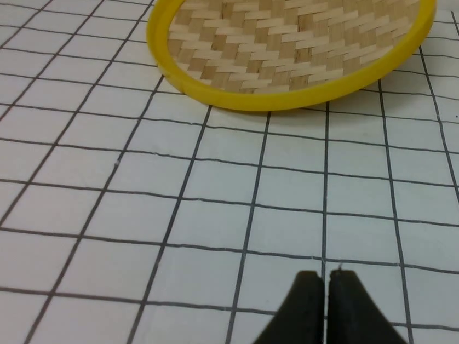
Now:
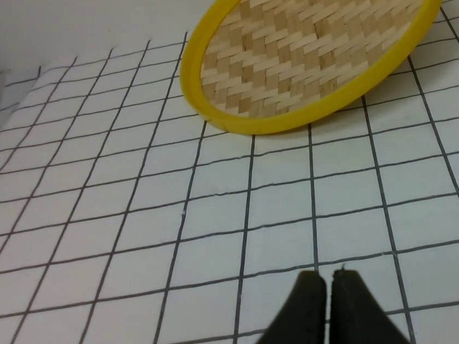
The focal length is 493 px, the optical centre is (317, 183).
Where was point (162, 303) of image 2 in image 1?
[72, 249]
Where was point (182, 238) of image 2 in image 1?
[109, 188]
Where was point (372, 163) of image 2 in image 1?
[321, 168]
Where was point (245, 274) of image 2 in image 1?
[168, 242]
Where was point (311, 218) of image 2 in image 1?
[250, 204]
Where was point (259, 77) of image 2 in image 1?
[230, 49]
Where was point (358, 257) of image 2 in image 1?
[287, 254]
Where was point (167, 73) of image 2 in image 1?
[133, 15]
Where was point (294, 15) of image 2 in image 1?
[281, 1]
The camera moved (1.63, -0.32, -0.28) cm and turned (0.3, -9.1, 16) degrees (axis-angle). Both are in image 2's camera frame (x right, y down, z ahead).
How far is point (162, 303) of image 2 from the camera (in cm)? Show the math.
Same point in image 1: (72, 249)
Lens distortion: small
Corrected for the turn = (72, 249) rotated by (-0.3, 9.1, -16) degrees = (188, 298)
Parallax in x = 188 - 162 = 26 px
Pixels from centre = 188 - 317 = -129 px
Depth = (focal length * move right - pixels from centre * move ahead) / parallax = (493 * 1.63 - (-129) * (-0.28)) / 26 = (803.59 - 36.12) / 26 = 767.47 / 26 = 29.5 cm
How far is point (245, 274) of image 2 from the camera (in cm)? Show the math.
Same point in image 1: (168, 242)
Lens distortion: small
Corrected for the turn = (168, 242) rotated by (-0.3, 9.1, -16) degrees = (271, 270)
Parallax in x = 271 - 245 = 26 px
Pixels from centre = 271 - 317 = -46 px
Depth = (focal length * move right - pixels from centre * move ahead) / parallax = (493 * 1.63 - (-46) * (-0.28)) / 26 = (803.59 - 12.88) / 26 = 790.71 / 26 = 30.4 cm
